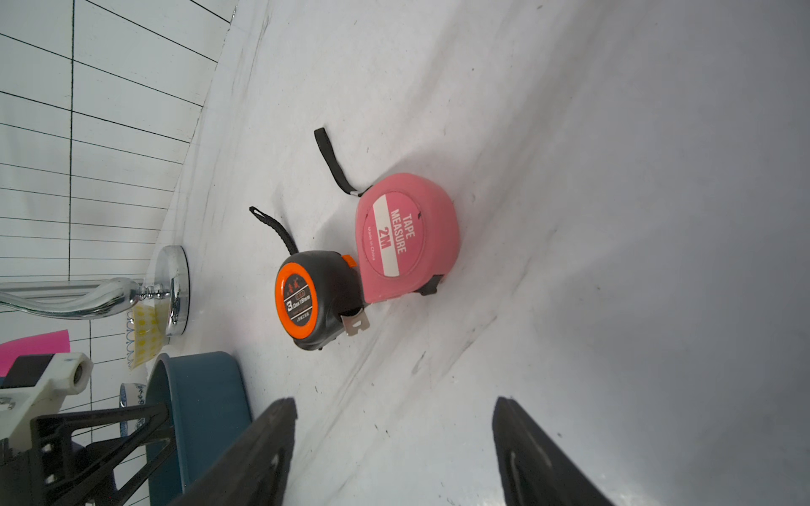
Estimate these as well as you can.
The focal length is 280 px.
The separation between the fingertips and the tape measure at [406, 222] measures 8 cm.
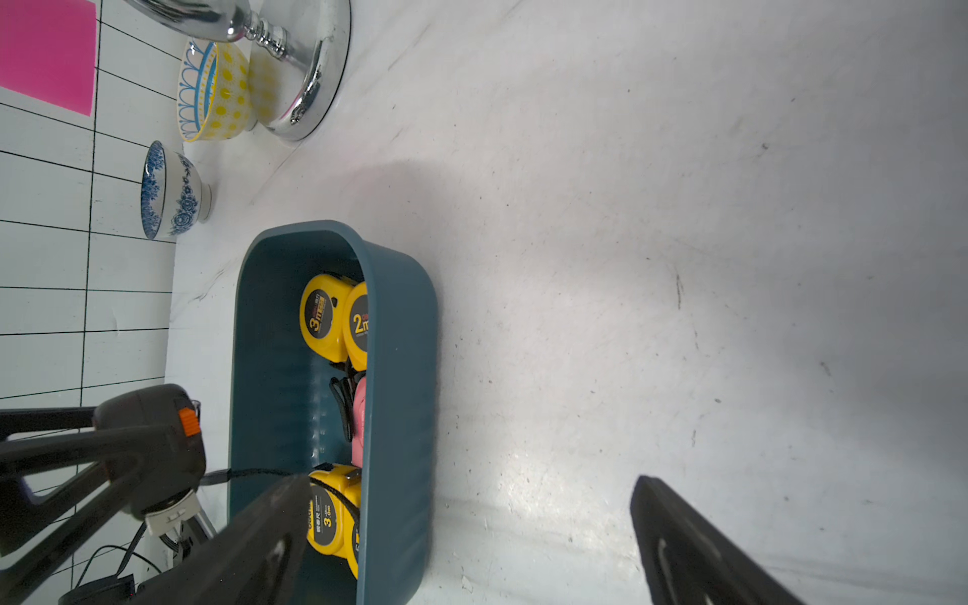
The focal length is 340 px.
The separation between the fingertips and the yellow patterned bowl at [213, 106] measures 43 cm.
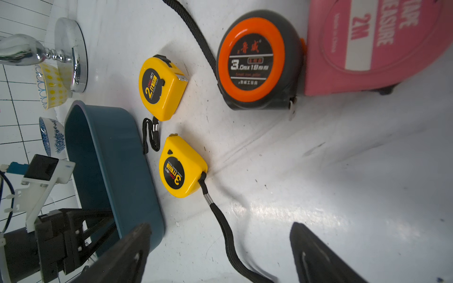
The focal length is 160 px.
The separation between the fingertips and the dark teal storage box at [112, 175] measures 18 cm.
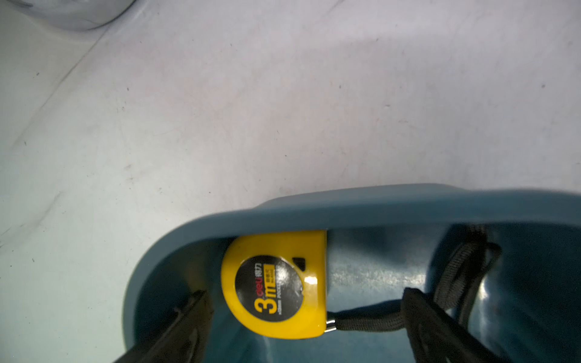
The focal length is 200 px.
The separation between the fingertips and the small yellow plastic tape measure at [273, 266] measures 2 cm.
